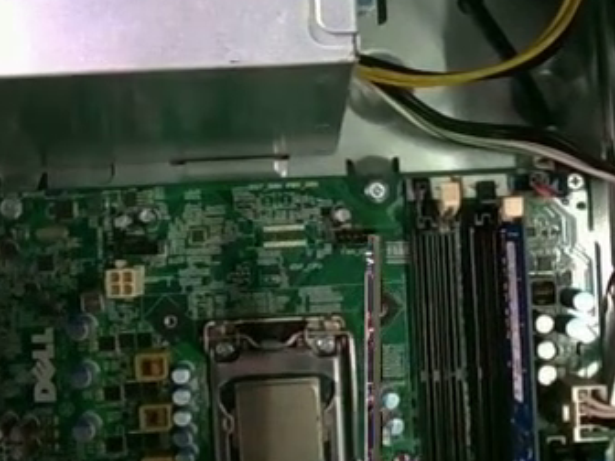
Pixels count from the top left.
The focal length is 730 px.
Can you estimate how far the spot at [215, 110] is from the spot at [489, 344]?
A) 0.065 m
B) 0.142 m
B) 0.142 m
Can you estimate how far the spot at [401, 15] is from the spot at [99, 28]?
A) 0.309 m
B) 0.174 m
B) 0.174 m
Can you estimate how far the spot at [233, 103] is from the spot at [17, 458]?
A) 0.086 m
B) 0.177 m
B) 0.177 m
